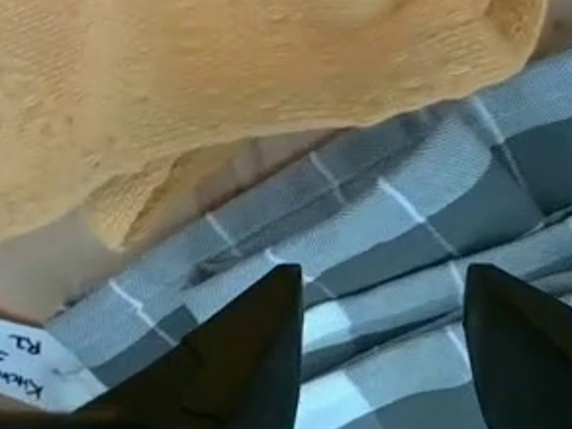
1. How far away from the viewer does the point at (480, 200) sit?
16.6 cm
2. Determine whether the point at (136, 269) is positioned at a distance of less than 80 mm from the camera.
nope
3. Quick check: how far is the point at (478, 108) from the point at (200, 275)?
8.9 cm
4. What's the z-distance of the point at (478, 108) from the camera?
16.0 cm
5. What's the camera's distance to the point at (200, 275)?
18.3 cm
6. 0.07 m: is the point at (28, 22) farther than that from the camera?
yep
